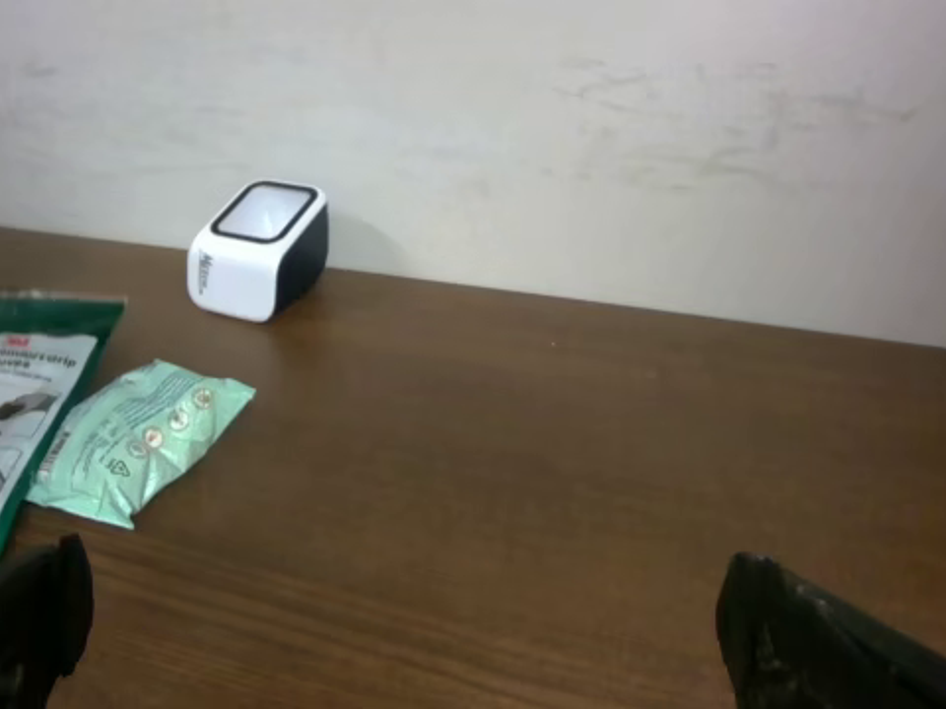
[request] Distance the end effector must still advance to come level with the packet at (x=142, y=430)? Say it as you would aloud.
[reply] twenty-two centimetres
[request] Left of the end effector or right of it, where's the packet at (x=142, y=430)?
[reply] left
